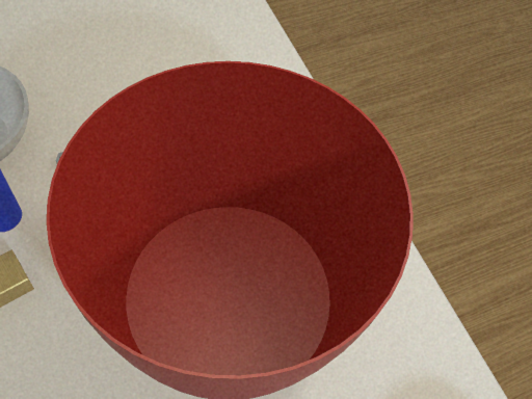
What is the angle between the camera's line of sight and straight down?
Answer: 31°
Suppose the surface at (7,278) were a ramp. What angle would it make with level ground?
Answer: 0°
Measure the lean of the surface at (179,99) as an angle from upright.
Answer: 6°
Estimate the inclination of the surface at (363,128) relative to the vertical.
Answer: 3°
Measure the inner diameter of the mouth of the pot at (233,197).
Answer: 197 mm
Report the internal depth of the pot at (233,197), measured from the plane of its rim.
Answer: 140 mm
